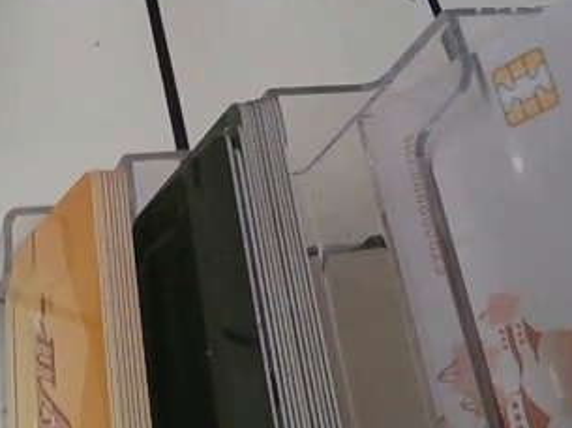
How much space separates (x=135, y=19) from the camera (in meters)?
0.231

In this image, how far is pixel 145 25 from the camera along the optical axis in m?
0.231

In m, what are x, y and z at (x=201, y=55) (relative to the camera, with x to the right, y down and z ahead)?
(-0.027, -0.049, 0.231)

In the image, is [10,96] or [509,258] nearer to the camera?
[509,258]

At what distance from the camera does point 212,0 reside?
24.2 centimetres

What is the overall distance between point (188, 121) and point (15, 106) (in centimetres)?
5.0

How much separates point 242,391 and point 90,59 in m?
0.144

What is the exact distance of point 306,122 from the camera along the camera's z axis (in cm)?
12.0

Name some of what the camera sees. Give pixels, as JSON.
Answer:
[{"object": "clear plastic box", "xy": [430, 98]}]

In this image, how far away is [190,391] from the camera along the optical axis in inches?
4.51

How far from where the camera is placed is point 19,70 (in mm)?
211

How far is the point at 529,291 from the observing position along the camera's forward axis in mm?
102

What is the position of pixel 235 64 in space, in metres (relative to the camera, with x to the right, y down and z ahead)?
(-0.016, -0.046, 0.233)

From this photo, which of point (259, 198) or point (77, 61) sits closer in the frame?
point (259, 198)

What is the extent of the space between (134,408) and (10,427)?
0.192 ft

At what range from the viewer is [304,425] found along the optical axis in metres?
0.103

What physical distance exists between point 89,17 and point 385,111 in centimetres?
14.0
